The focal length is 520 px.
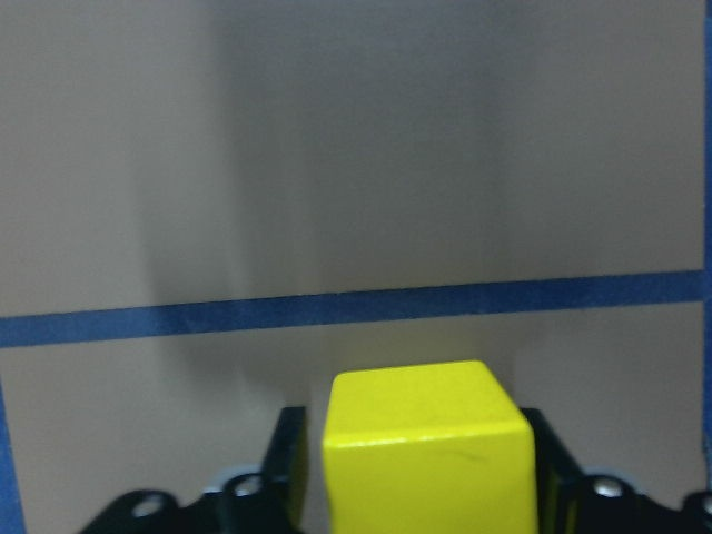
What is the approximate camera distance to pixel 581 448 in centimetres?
17.7

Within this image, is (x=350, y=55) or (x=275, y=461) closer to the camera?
(x=275, y=461)

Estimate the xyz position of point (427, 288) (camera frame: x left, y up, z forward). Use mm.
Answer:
(-20, -7, 168)

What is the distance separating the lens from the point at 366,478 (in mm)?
123

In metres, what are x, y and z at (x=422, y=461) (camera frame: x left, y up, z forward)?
(-0.013, -0.046, 0.122)

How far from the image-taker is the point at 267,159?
16.2 centimetres

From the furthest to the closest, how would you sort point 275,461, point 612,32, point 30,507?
point 30,507 → point 612,32 → point 275,461

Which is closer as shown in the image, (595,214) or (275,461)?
(275,461)

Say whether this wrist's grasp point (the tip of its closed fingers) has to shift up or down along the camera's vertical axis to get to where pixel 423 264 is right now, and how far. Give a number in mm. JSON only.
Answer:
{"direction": "up", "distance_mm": 39}

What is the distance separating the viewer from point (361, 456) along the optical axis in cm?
12.2

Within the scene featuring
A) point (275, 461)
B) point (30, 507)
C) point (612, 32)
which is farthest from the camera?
point (30, 507)

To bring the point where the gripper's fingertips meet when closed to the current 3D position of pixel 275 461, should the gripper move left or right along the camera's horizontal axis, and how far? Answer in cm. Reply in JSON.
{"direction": "left", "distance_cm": 3.2}

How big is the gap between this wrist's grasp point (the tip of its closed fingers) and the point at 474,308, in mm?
36

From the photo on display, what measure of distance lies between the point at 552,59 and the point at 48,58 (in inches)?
6.04

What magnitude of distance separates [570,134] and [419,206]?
51mm

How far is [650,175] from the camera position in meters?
0.163

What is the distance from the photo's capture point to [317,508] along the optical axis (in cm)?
18.0

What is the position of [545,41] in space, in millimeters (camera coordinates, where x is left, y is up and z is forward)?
(-55, 68, 157)

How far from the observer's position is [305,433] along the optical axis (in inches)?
5.30

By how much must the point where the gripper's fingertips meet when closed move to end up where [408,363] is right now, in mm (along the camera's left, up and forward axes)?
(-3, 7, 13)

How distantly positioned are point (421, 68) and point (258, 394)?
117mm

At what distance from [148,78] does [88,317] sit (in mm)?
79

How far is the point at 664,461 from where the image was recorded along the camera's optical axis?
0.580ft

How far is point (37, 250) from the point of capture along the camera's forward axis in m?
0.166

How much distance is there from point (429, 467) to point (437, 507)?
10 mm

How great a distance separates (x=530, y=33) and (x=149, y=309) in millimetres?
147

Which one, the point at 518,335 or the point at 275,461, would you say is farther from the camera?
the point at 518,335
